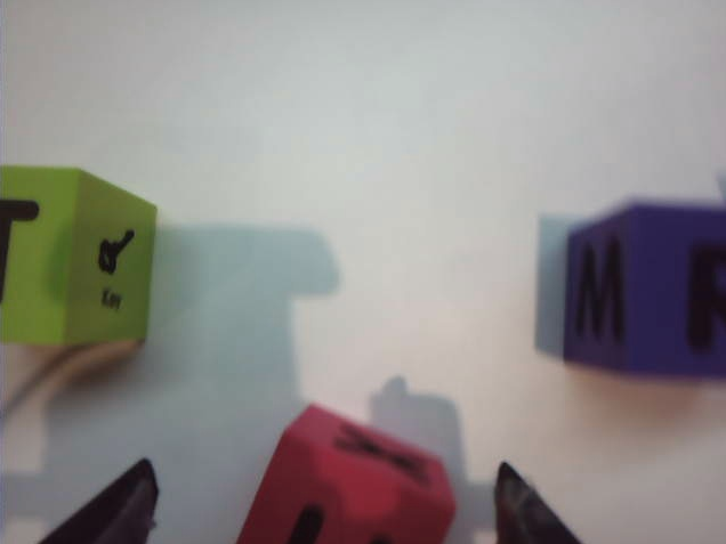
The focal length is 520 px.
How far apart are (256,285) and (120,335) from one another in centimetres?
4.8

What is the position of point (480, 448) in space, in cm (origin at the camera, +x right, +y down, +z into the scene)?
(4.2, 6.3, 18.5)

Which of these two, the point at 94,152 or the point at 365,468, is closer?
the point at 365,468

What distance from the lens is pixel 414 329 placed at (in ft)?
0.622

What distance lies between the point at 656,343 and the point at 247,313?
0.134m

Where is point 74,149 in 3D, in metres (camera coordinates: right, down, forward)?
(-0.110, -0.047, 0.201)

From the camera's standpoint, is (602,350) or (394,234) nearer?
(602,350)

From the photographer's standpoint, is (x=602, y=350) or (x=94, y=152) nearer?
(x=602, y=350)

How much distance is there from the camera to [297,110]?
198 mm

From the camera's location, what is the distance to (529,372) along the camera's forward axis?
18.6cm

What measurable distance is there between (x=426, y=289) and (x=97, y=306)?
4.28 inches

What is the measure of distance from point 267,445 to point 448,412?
0.067 metres

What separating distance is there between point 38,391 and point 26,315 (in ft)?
0.219

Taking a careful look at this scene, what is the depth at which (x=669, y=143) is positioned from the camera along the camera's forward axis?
0.190m

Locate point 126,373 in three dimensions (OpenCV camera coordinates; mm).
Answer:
(-88, 38, 194)

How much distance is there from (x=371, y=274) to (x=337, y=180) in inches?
1.49

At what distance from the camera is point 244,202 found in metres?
0.197

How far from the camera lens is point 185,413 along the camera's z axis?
192 millimetres

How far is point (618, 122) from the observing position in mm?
192

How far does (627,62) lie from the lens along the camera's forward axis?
0.194m

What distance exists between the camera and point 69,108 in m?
0.203
